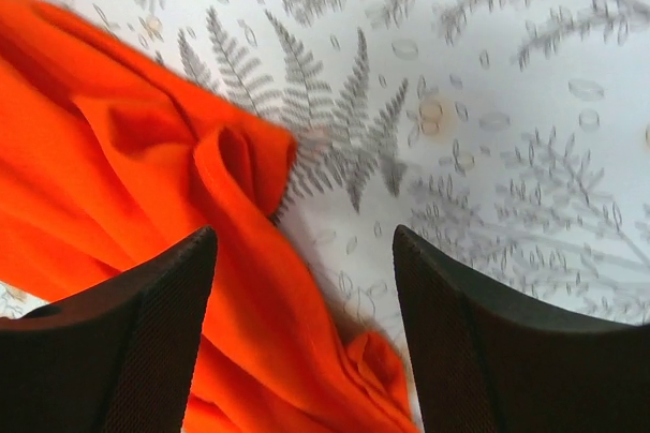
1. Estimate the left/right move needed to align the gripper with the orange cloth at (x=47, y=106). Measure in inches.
5.1 inches to the left
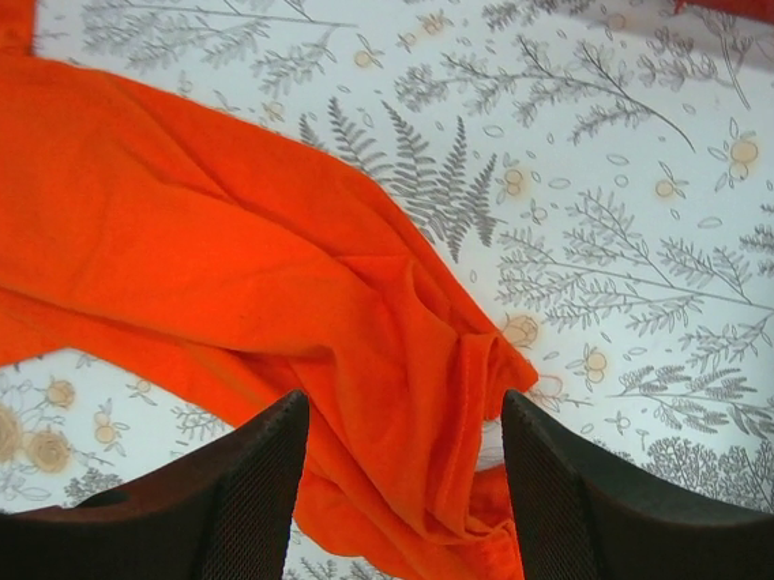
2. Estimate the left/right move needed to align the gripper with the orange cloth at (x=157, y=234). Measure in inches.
5.4 inches to the left
